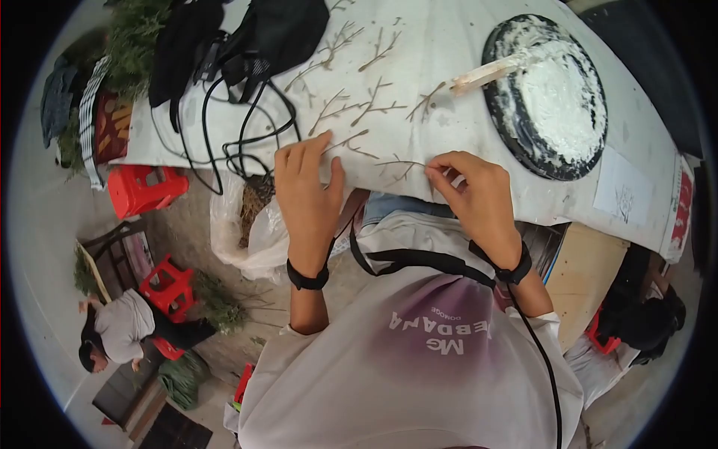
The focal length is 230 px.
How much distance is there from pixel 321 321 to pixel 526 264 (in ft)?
1.073

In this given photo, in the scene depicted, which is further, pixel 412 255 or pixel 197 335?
pixel 197 335

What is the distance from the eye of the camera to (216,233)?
684mm

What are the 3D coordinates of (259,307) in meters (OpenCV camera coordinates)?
(-0.721, 0.639, 1.484)

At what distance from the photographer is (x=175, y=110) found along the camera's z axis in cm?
30.0

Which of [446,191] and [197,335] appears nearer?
[446,191]

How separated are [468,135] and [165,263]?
230.1 centimetres

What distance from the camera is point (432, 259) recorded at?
0.382 m

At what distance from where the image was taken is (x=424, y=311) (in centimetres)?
27.3

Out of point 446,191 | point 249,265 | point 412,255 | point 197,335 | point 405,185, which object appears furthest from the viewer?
point 197,335

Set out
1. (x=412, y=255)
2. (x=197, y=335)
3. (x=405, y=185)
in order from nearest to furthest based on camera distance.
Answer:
1. (x=405, y=185)
2. (x=412, y=255)
3. (x=197, y=335)

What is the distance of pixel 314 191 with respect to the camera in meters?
0.259

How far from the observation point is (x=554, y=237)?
0.925 metres

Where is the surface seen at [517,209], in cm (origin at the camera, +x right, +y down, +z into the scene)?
(26.1, -1.7, 31.1)

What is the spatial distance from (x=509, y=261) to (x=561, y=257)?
2.026 feet

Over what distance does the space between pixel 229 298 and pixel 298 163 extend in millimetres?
1726

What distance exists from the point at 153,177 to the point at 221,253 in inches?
48.72

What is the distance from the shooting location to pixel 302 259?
0.954 ft

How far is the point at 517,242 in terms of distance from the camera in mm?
239

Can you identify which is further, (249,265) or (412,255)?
(249,265)

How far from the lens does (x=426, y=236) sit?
1.366 ft

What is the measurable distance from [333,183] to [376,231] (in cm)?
17.5

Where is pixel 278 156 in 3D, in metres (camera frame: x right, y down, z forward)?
(-0.102, -0.081, 0.275)
